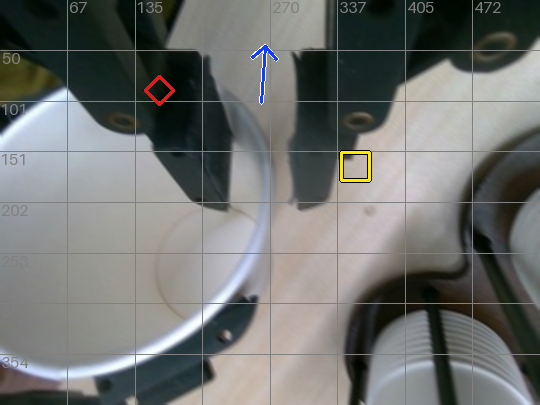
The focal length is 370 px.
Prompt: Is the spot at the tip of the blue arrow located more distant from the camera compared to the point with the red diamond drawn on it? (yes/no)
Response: Yes

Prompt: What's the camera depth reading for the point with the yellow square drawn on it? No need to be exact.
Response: Roughly 0.20 metres

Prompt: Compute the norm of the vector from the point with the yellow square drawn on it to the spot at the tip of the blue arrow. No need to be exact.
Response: Roughly 0.08 metres

